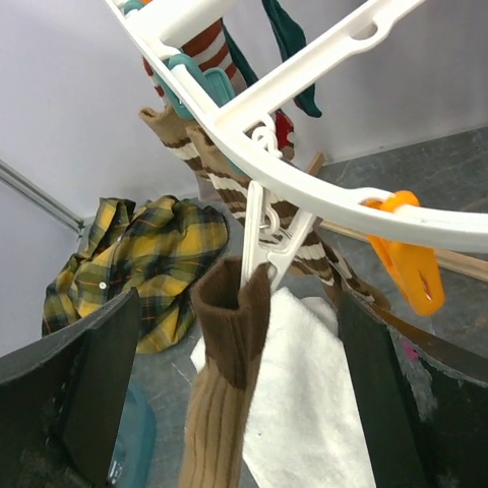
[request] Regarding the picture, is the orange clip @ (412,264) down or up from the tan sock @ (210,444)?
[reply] Up.
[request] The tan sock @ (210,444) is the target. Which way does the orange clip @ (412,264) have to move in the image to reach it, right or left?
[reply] Left.
